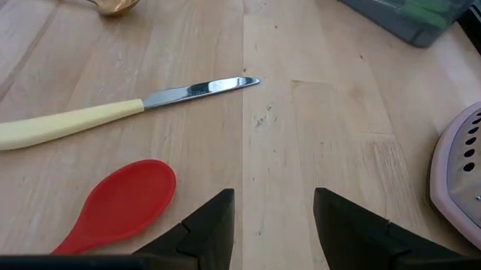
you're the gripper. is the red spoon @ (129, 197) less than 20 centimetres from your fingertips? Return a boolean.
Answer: True
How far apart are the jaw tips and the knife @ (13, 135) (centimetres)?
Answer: 18.6 centimetres away.
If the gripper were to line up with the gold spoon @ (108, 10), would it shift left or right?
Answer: I'd say left.
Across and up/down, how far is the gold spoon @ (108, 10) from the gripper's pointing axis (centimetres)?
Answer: The gripper should go 14.9 centimetres to the left and 9.2 centimetres up.
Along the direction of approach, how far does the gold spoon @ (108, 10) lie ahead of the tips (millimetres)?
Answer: Roughly 203 millimetres ahead of the tips.
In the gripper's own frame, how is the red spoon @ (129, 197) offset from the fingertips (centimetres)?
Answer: Measured from the fingertips in the tool frame, the red spoon @ (129, 197) lies 8.5 centimetres to the left, 3.1 centimetres down and 5.5 centimetres forward.
